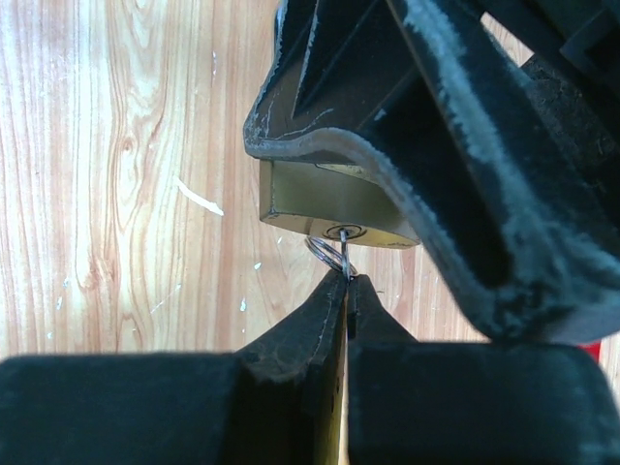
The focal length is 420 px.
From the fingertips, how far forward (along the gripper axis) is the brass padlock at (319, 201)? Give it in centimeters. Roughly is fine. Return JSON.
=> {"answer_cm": 1}
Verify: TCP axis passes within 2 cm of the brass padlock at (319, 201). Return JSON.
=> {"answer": false}
